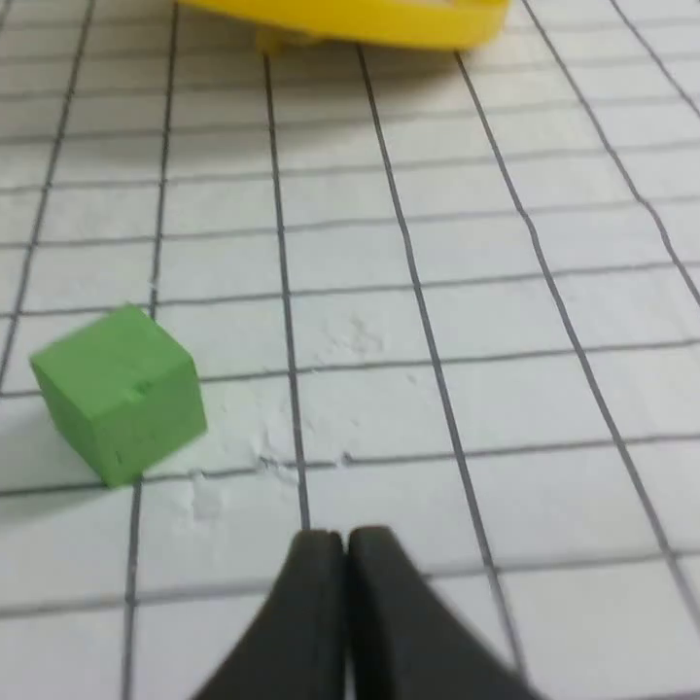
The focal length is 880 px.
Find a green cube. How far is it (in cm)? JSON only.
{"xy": [120, 394], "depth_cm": 22.4}
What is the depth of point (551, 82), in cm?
39.5
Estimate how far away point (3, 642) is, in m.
0.212
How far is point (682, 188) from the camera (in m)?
0.334
